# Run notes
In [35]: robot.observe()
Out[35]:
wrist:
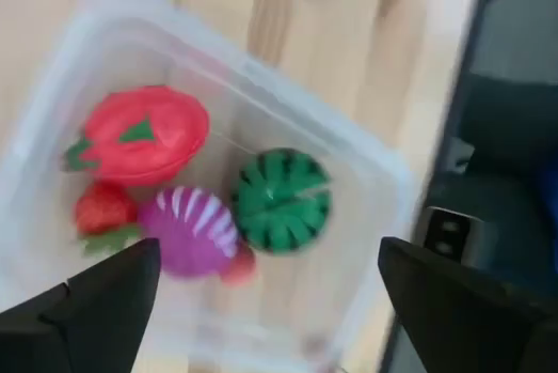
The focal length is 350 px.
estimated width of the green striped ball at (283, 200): 57 millimeters
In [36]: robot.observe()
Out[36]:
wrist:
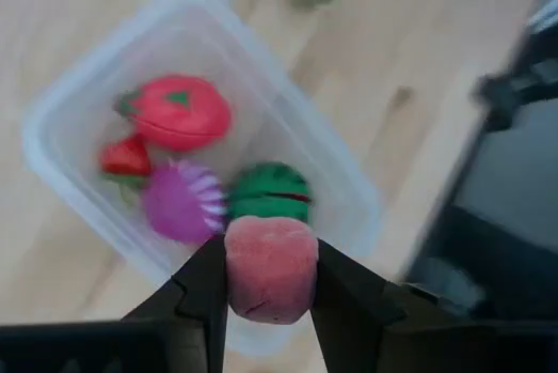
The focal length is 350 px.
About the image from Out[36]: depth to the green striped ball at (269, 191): 221 millimeters
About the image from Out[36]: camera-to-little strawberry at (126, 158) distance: 224 millimeters
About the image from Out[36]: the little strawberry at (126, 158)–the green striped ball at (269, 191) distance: 95 millimeters
